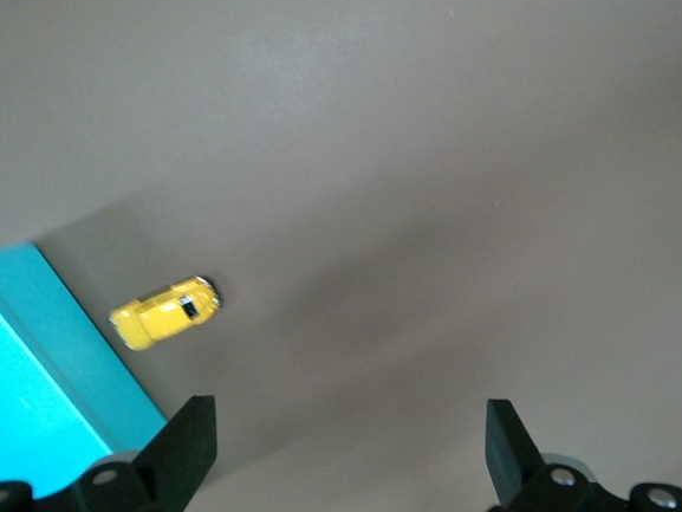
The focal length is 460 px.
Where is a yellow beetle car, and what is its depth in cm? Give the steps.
Pixel: (148, 319)
Edges: (119, 333), (216, 289)
Size in the image = √((216 − 119)² + (333 − 289)²) = 107 px
Physical size ≈ 10.5 cm
Distance = focal length × physical size / size in the image = 460 × 10.5 / 107 = 45.1 cm
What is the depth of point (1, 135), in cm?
43.5
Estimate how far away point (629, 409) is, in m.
0.587
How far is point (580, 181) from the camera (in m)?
0.506
